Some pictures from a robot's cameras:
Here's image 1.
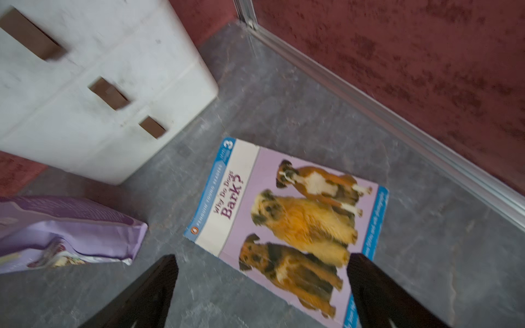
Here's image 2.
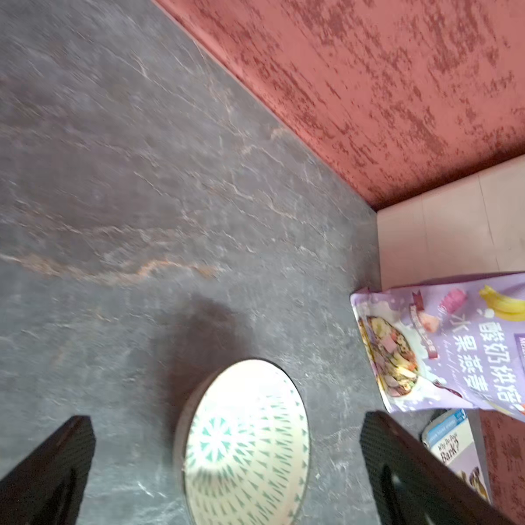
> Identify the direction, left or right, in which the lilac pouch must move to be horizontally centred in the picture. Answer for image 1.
right
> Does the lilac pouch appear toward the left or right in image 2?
right
